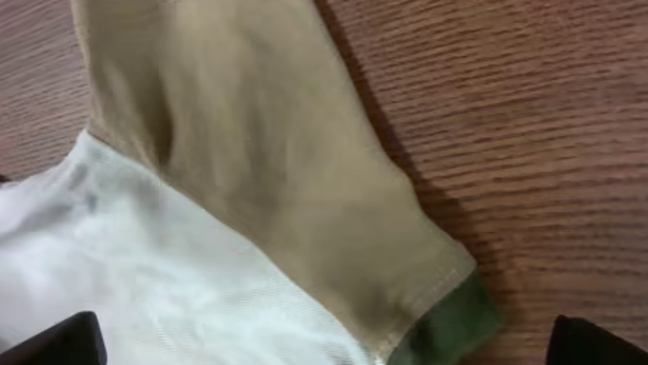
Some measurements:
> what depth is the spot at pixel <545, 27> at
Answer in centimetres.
Its depth is about 11.1 centimetres.
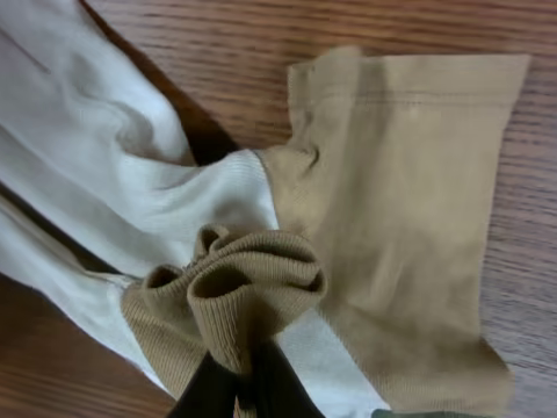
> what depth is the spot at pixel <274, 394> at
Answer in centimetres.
Its depth is about 6.1 centimetres.
